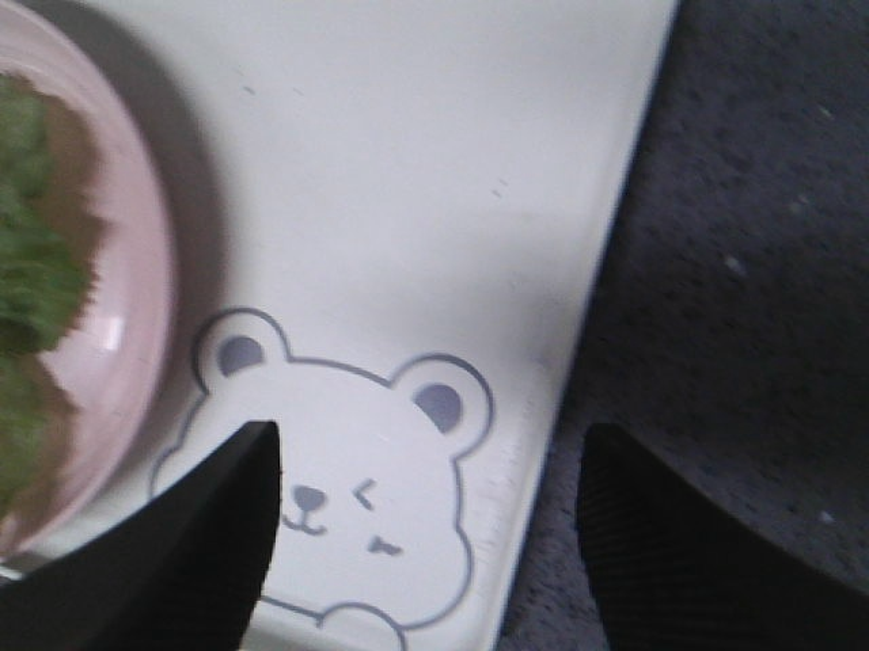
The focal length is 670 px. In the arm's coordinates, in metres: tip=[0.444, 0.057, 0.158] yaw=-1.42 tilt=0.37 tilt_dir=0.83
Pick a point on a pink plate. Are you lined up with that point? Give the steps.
Pink plate: at (106, 365)
Spot straight below the gripper: (497, 378)
Offset right in the image ~ -0.138 m
Offset up in the image ~ -0.003 m
Image right, in the arm's axes = (cos(yaw), sin(yaw)) = (cos(-1.42), sin(-1.42)) = (0.150, -0.989)
Image up, in the arm's axes = (-sin(yaw), cos(yaw)) = (0.989, 0.150)
Move = offset right * image right + offset up * image up = -0.138 * (0.150, -0.989) + (-0.003) * (0.989, 0.150) = (-0.024, 0.136) m
Goal = tip + move = (0.444, 0.057) + (-0.024, 0.136) = (0.420, 0.193) m
Distance to move = sqrt((-0.024)**2 + 0.136**2) = 0.138 m
Lined up (within 0.02 m)? 0.138 >= 0.02, so no
